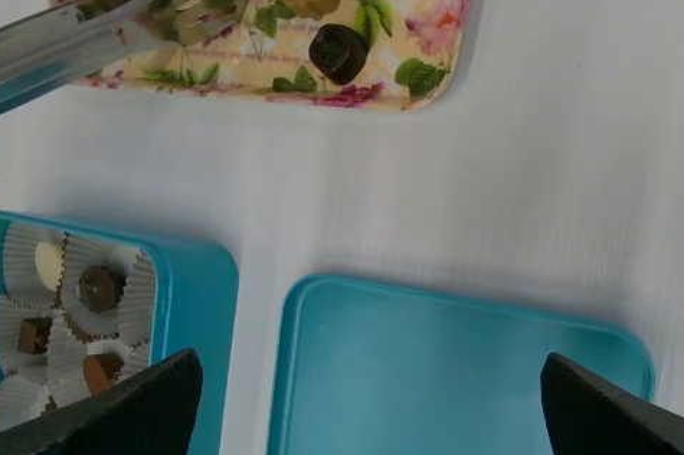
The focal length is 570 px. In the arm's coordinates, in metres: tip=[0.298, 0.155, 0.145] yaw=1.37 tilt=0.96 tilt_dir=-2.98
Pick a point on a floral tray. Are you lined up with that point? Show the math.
Floral tray: pixel (411, 9)
Spot straight below the gripper: (499, 336)
Error right in the picture ≈ -0.040 m
Error up in the picture ≈ 0.160 m
Picture right, in the arm's axes = (cos(yaw), sin(yaw)) = (cos(1.37), sin(1.37)) = (0.199, 0.980)
Picture up, in the arm's axes = (-sin(yaw), cos(yaw)) = (-0.980, 0.199)
Move = error right × picture right + error up × picture up = -0.040 × (0.199, 0.980) + 0.160 × (-0.980, 0.199) = (-0.165, -0.007) m
New position = tip + move = (0.298, 0.155) + (-0.165, -0.007) = (0.133, 0.148) m
Length of the move = √((-0.165)² + (-0.007)²) = 0.165 m
Lined up (within 0.02 m)? 0.165 ≥ 0.02, so no
